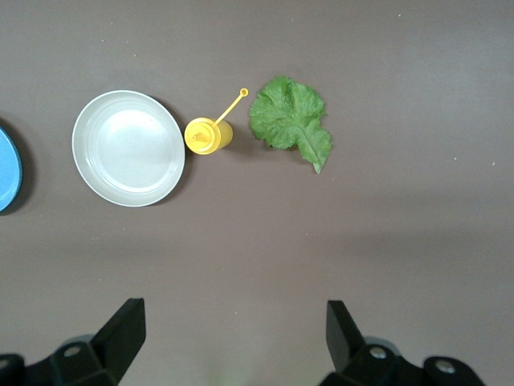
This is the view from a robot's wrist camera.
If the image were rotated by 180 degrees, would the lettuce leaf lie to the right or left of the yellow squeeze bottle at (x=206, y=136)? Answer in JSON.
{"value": "left"}
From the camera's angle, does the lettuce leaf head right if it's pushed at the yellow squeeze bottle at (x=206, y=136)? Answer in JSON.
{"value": "no"}
